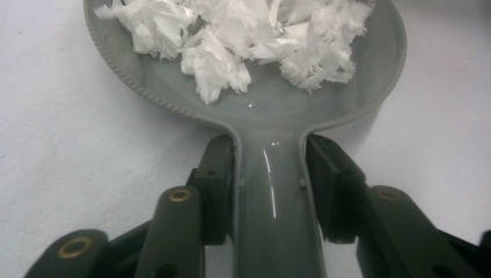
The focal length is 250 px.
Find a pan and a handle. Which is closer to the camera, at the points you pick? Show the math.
Pan: at (268, 117), depth ≈ 13.3 cm
Handle: at (278, 249), depth ≈ 7.7 cm
Comparison: 7.7 < 13.3
Closer: handle
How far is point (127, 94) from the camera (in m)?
0.139
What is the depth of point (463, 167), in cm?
15.1
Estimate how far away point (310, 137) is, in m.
0.097
